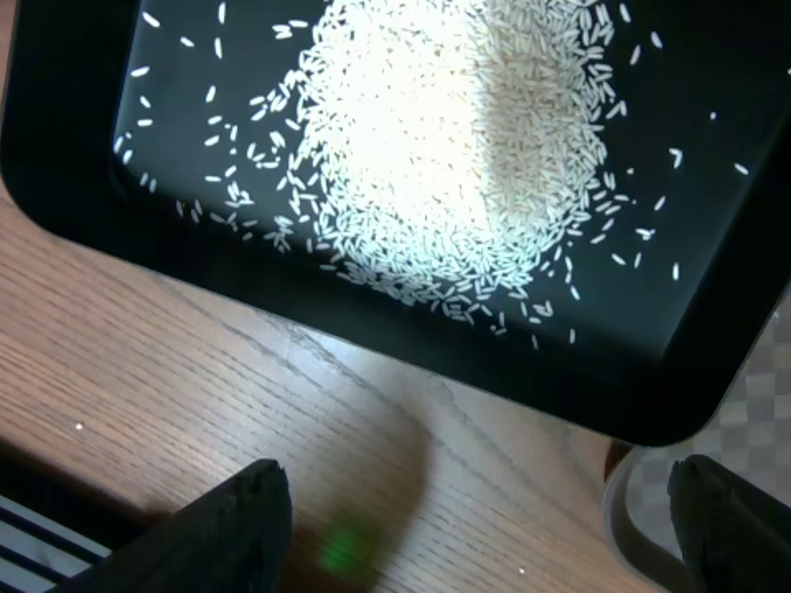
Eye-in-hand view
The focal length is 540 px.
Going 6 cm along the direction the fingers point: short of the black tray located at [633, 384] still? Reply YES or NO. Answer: YES.
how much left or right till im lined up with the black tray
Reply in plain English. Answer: Best guess: 7.1 cm to the right.
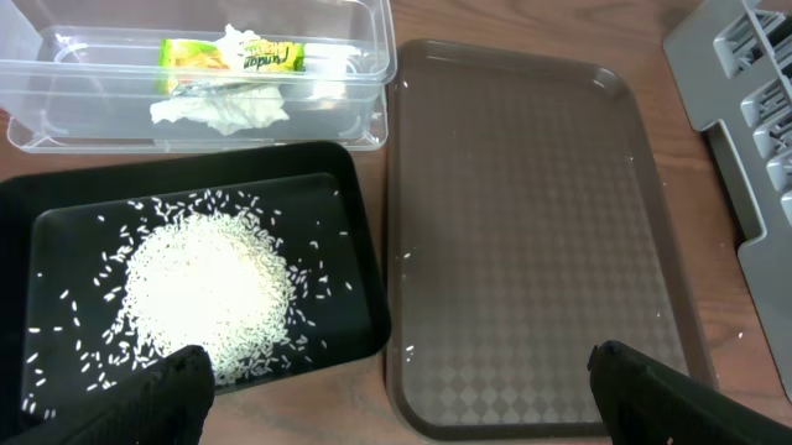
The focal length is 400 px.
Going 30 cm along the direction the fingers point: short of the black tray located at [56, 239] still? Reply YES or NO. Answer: NO.
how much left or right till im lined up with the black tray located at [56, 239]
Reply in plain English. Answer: Best guess: 27.4 cm to the left.
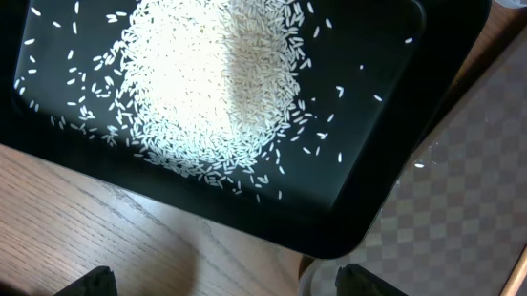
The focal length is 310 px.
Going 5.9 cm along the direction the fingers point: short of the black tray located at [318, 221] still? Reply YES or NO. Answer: YES.
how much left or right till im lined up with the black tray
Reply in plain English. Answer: Best guess: 7.3 cm to the right.
